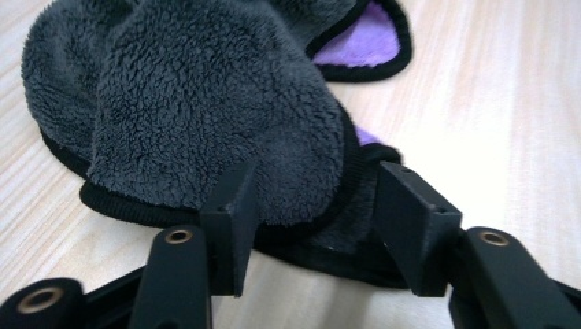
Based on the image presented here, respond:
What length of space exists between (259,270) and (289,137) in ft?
0.17

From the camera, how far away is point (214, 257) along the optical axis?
70 mm

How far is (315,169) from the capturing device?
4.38 inches

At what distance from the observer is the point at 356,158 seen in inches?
4.11

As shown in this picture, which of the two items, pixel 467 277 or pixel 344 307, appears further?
pixel 344 307

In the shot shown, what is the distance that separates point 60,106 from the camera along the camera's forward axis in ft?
0.44

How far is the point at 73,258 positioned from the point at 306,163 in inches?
3.98

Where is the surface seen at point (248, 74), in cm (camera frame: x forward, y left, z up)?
(11.0, 1.5, 3.3)

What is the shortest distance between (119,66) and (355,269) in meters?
0.11

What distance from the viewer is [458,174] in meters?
0.13

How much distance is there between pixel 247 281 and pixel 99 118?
0.08 m

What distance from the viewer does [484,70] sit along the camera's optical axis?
15.9cm

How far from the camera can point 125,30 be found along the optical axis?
10.5 cm

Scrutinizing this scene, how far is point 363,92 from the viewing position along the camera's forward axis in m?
0.15

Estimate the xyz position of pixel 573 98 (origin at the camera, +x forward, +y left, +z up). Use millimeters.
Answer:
(148, -142, 33)

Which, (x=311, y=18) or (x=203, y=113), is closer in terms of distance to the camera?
(x=203, y=113)

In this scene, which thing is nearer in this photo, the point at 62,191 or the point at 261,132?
the point at 261,132

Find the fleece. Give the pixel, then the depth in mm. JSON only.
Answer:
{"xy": [225, 117], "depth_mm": 111}
